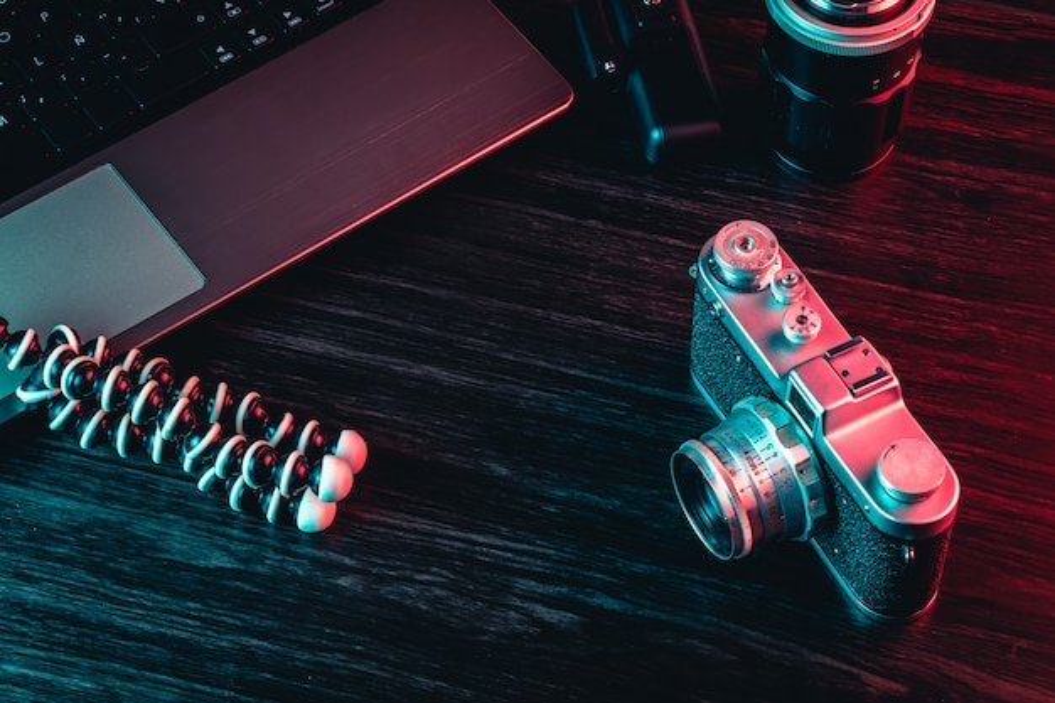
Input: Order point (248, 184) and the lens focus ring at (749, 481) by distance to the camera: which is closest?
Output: the lens focus ring at (749, 481)
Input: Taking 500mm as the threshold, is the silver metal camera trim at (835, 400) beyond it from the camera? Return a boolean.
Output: true
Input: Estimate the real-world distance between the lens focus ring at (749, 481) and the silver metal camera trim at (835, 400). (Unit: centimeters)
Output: 4.4cm
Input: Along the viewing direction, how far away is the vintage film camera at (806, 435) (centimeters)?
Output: 70.4cm
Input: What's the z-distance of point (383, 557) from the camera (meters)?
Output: 0.760m
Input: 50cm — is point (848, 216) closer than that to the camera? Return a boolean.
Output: false
